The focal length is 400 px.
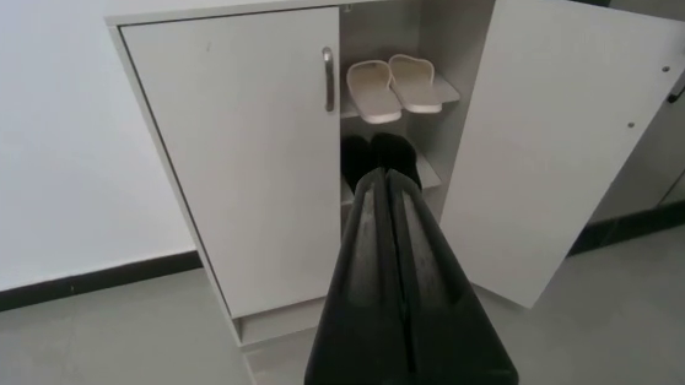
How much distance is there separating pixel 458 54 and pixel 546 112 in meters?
0.207

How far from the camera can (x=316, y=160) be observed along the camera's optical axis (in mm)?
698

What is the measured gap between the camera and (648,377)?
1.021 metres

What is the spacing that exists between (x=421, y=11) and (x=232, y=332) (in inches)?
34.96

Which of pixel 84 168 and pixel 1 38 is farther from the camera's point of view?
pixel 84 168

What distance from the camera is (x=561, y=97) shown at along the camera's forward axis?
25.20 inches

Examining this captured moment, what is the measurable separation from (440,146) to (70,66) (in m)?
0.767

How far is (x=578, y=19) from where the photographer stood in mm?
565

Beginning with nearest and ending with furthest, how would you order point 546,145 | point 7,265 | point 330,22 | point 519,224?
point 330,22, point 546,145, point 519,224, point 7,265

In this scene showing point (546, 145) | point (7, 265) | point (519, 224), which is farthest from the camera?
point (7, 265)

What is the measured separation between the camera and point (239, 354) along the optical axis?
41.54 inches

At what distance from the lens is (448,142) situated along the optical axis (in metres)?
0.874

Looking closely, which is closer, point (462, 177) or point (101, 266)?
point (462, 177)

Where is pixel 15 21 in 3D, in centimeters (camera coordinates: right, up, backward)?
(-56.7, 29.7, -71.1)

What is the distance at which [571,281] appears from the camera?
1.219 m

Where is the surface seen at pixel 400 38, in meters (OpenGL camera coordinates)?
(0.134, 0.356, -0.928)

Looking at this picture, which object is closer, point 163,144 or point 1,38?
point 163,144

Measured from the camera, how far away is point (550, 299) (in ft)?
3.851

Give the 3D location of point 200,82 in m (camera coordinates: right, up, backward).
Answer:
(-0.190, 0.147, -0.543)

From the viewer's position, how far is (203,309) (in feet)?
3.740

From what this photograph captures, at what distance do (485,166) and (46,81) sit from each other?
34.20 inches

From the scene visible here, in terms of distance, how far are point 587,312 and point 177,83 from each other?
4.018 feet

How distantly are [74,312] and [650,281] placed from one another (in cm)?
171.9
